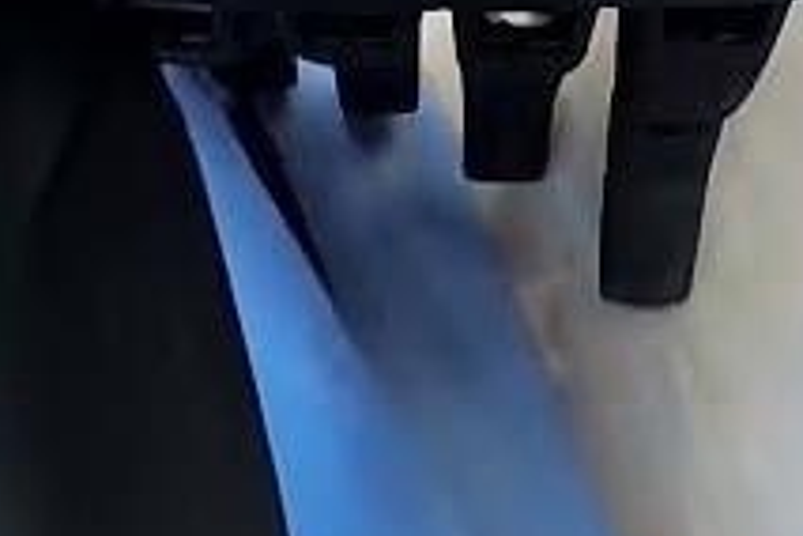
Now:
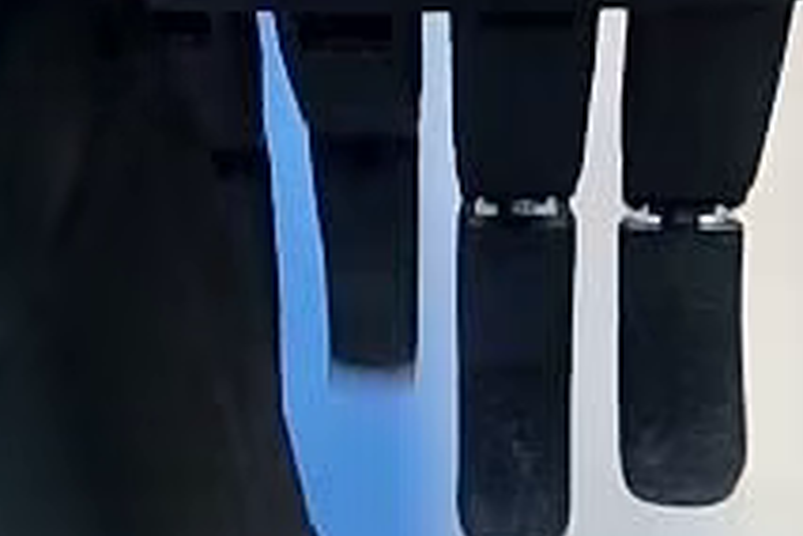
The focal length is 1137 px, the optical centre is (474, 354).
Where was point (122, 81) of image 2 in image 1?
on the gripper
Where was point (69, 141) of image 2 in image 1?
on the gripper
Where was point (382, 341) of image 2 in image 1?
moved
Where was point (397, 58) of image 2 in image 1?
on the gripper
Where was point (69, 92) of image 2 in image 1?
on the gripper
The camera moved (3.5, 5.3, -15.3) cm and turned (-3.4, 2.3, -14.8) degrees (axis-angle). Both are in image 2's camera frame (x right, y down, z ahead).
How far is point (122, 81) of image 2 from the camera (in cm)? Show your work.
In image 1: it moves with the camera, so can't triangulate
Depth by eye ≈ 6.0 cm
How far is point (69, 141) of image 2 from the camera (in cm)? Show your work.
In image 1: it moves with the camera, so can't triangulate
Depth by eye ≈ 5.4 cm
